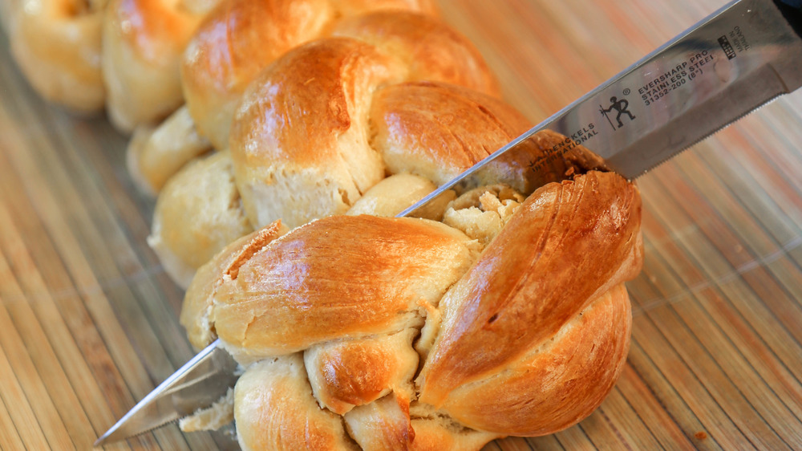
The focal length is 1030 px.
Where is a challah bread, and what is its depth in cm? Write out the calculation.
Location: (429, 322)
Opposite edges: (195, 344), (625, 290)
Apparent span = √((625 - 195)² + (344 - 290)²) = 433 px
Physical span ≈ 10.8 cm
Depth = focal length × physical span / apparent span = 1030 × 10.8 / 433 = 25.7 cm
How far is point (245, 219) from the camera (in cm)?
30.7
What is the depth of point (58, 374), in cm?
32.5
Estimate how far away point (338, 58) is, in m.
0.296
